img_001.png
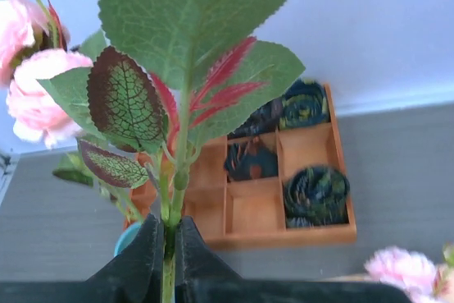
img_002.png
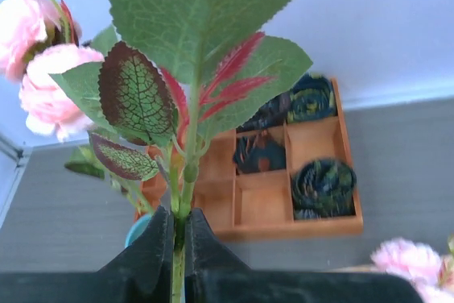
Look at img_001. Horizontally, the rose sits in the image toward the right.
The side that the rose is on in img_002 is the right.
